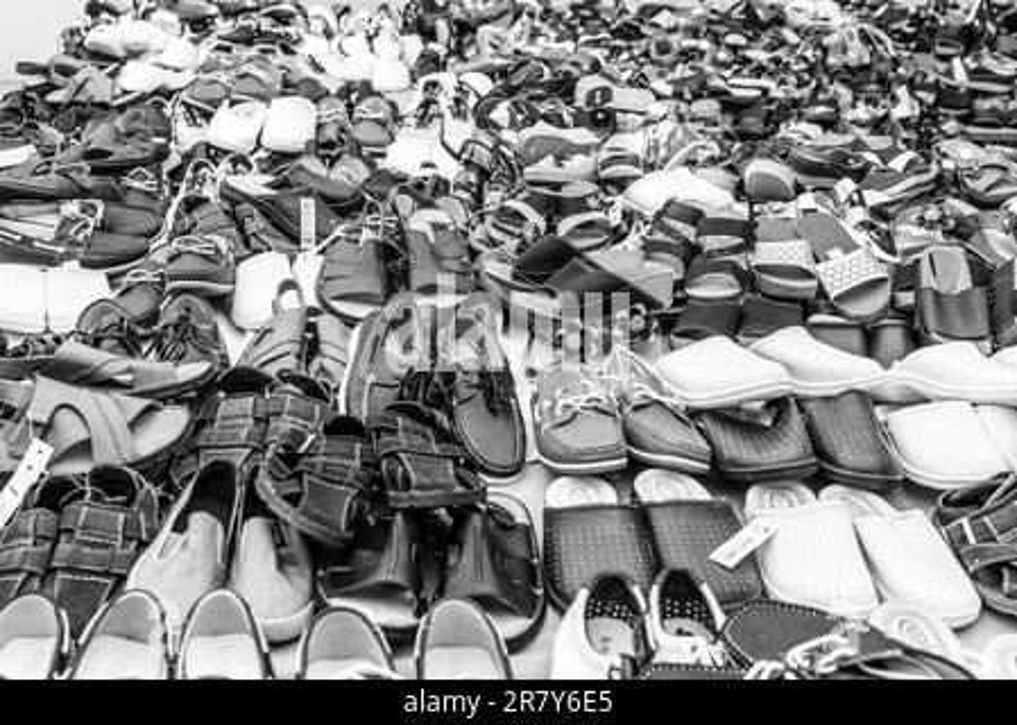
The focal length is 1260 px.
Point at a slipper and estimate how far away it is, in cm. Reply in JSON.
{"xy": [909, 558], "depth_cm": 127.7}
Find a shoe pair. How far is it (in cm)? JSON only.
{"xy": [433, 651], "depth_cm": 115.7}
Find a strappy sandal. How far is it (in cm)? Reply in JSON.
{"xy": [497, 567], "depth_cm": 124.8}
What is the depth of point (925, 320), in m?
1.66
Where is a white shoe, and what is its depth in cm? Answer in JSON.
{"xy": [601, 630], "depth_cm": 122.1}
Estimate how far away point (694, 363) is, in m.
1.50
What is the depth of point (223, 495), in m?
1.30
